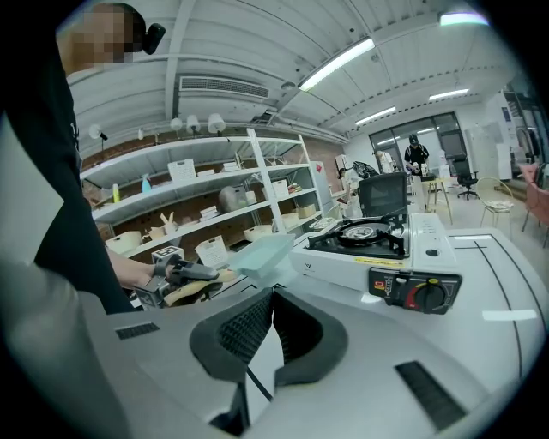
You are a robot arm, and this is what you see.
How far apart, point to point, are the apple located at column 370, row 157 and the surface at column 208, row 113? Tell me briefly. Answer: I don't see the apple anywhere in the frame.
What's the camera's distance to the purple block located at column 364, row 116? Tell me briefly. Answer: This photo doesn't show any purple block.
